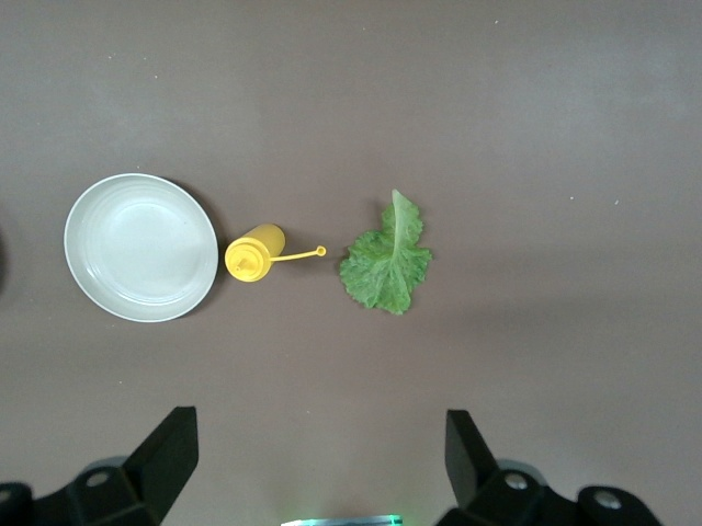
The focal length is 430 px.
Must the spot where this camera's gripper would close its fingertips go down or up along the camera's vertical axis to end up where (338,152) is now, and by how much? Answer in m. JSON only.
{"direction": "up", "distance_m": 0.207}

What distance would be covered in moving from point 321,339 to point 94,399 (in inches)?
13.71

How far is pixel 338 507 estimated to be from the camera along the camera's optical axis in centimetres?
67.9

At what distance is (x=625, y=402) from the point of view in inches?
25.94

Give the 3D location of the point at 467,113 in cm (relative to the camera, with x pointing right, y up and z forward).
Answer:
(14.9, 19.9, 55.4)

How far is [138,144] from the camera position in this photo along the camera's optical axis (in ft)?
1.789

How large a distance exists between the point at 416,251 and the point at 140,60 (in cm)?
42.5

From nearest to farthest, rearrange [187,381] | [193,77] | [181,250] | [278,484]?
[193,77] → [181,250] → [187,381] → [278,484]

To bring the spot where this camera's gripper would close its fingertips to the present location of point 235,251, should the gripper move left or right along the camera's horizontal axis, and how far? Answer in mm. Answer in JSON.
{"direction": "left", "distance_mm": 109}

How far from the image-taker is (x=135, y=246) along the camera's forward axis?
1.866ft

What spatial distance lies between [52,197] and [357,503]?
0.634m

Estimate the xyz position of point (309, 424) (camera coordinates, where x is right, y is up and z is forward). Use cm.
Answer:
(-6.7, -24.3, 64.4)

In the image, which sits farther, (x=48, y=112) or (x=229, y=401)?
(x=229, y=401)

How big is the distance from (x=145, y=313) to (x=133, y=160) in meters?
0.206

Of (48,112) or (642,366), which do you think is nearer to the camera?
(48,112)

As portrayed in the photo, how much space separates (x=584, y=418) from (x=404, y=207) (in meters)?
0.446

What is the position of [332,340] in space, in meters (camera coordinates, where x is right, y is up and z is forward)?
(-0.030, -0.109, 0.616)

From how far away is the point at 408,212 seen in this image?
557 mm

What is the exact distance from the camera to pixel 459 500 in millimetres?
130

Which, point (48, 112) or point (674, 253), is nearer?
point (48, 112)

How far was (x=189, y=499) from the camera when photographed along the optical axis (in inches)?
26.15

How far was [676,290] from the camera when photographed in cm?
62.1

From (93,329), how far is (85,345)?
0.029m

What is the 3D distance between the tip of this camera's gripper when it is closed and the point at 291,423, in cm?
51.9

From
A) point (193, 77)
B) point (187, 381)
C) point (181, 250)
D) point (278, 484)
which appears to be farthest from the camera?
point (278, 484)

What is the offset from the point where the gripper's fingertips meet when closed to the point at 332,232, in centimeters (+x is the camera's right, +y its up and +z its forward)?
(-1.8, 10.3, 41.8)

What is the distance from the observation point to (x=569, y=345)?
0.633 metres
